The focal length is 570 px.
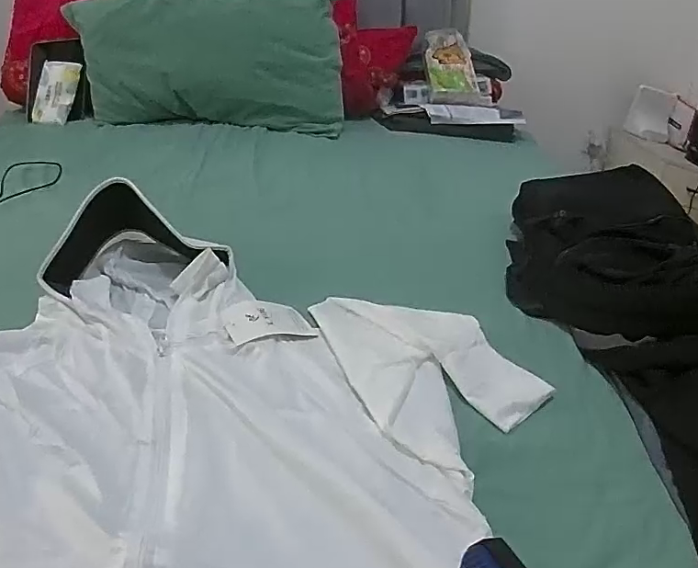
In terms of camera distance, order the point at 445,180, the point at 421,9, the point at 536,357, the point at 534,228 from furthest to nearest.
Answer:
the point at 421,9 → the point at 445,180 → the point at 534,228 → the point at 536,357

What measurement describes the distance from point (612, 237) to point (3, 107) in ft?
6.707

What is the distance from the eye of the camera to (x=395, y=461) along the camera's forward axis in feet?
1.298

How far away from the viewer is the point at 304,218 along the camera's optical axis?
0.805 metres

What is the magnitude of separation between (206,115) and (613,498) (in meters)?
1.145

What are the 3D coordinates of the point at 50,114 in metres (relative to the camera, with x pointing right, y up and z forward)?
(-0.735, 0.471, 1.293)

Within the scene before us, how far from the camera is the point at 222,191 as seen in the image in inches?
34.66

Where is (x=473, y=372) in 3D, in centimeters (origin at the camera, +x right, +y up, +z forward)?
(11.4, -7.6, 50.6)

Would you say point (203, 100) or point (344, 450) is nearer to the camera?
point (344, 450)

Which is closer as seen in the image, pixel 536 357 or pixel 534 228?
pixel 536 357

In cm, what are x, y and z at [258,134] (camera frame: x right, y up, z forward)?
(-18.0, 32.0, 118.0)

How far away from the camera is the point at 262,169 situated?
98.3 centimetres

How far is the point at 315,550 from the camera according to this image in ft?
1.054

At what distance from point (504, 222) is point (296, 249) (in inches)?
13.84

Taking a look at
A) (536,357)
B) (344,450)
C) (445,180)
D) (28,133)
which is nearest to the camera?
(344,450)

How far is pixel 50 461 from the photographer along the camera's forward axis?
0.348 m

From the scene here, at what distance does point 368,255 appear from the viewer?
0.719 meters

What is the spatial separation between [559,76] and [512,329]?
5.678 feet

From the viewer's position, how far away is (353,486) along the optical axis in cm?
36.4

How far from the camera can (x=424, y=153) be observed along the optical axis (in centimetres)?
116.9

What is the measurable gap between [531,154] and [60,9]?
1.203 m

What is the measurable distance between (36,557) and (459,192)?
2.811 feet

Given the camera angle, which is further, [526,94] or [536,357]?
[526,94]
